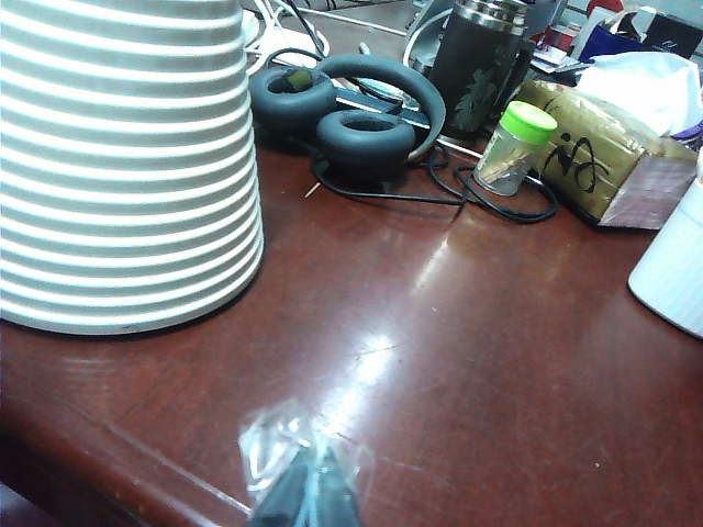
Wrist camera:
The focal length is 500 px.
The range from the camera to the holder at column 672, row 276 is 0.383 metres.
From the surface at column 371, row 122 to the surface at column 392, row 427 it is 0.286 metres.
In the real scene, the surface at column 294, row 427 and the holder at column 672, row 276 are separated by 0.315 metres, point to point.
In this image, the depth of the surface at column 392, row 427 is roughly 0.247 metres.
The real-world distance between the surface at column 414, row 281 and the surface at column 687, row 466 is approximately 0.190 metres.
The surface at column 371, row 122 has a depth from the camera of 0.444 metres.
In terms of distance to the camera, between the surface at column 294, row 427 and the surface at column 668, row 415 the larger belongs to the surface at column 668, row 415.
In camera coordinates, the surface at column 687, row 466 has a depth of 0.278 metres.
